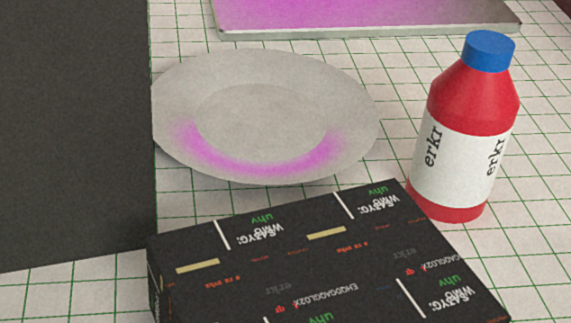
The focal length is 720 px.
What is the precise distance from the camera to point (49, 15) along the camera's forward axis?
0.343 metres

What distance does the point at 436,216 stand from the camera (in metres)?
0.504

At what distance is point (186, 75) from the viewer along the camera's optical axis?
1.974 ft

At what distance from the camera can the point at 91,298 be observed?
0.426 m

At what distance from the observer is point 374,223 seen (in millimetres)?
412

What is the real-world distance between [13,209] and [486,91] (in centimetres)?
28.9

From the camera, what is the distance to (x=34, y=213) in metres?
0.414

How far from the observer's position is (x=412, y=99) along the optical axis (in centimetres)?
62.4

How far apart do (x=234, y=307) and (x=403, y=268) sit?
9.4cm

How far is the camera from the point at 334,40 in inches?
27.31

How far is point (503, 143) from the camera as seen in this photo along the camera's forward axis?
1.548 ft

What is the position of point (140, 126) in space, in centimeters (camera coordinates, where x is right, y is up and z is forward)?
(-8.1, 2.0, 40.1)

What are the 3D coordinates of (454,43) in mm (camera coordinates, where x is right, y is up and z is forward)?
(163, 114, 706)

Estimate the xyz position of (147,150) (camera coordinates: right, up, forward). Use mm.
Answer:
(-79, 6, 413)

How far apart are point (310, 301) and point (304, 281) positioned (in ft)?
0.045
